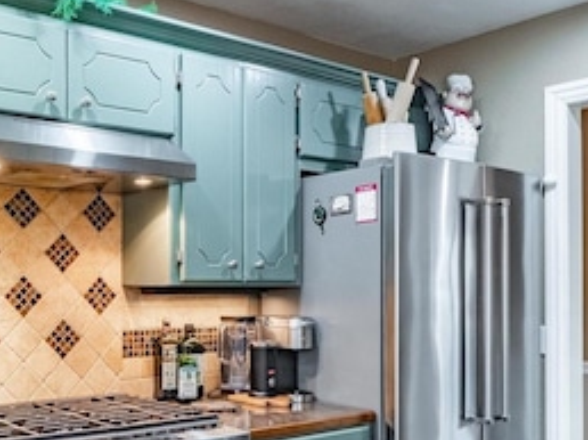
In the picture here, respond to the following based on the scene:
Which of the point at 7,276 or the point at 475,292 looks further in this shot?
the point at 475,292

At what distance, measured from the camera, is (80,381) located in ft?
8.84

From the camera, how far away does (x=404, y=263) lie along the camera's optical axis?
2.75 meters

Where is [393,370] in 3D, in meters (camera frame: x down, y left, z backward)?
(0.55, -0.34, -2.73)

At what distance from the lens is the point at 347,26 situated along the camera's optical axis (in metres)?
3.64

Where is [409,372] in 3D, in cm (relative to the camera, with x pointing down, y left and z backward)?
(55, -40, -274)

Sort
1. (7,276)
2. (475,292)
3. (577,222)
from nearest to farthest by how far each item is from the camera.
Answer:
(7,276)
(475,292)
(577,222)

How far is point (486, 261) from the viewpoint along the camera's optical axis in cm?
304

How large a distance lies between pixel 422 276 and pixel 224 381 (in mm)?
927

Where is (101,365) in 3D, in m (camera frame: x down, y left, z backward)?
(0.57, 0.75, -2.78)

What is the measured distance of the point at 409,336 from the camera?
275 cm

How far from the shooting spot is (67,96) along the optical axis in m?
2.35

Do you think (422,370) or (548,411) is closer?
(422,370)

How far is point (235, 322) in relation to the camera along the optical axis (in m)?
3.21

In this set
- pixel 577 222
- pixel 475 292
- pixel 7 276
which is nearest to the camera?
pixel 7 276

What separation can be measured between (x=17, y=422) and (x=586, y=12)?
282 centimetres

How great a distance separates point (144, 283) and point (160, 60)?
0.81 meters

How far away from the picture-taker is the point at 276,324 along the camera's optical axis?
3.01 meters

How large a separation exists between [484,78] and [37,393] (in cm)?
251

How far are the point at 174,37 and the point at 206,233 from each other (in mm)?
710

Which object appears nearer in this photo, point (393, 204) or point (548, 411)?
point (393, 204)

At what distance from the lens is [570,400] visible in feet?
11.1

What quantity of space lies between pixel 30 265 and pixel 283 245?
100cm
